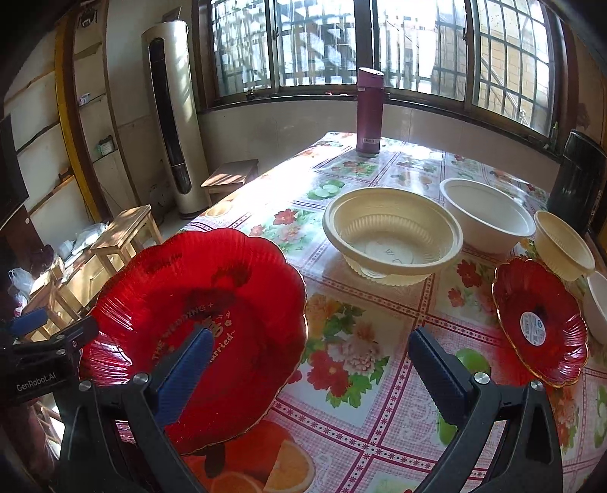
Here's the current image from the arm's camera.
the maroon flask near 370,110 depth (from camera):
453 mm
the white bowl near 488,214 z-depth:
277 mm
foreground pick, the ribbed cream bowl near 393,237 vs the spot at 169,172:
the ribbed cream bowl near 393,237
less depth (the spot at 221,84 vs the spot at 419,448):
the spot at 419,448
